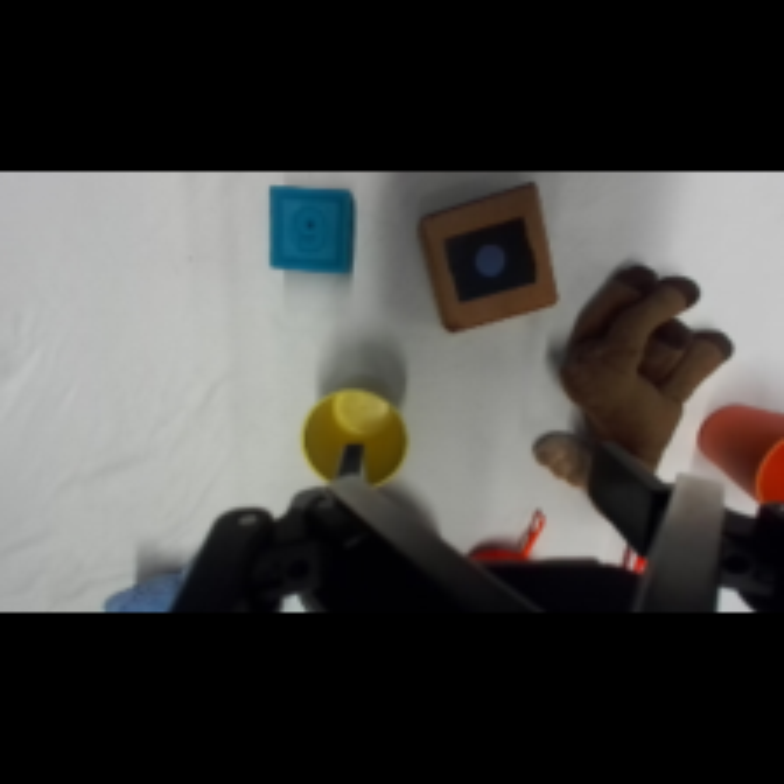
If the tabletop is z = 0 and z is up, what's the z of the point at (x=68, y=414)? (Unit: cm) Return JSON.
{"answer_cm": 0.0}

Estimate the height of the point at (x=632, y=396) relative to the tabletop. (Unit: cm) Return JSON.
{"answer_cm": 5.1}

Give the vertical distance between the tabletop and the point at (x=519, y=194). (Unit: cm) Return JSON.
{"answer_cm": 3.7}

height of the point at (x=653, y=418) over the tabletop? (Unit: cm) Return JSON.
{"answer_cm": 4.8}

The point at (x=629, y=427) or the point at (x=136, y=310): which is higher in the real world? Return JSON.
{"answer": "point at (x=629, y=427)"}

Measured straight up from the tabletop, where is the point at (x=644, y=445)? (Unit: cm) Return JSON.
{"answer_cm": 4.9}

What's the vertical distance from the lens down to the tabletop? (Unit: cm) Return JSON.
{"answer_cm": 36.8}

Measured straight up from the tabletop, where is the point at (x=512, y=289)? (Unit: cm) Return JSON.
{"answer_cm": 3.6}

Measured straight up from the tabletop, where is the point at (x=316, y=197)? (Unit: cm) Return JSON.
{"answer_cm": 4.7}

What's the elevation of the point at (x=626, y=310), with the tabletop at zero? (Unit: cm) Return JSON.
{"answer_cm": 3.3}

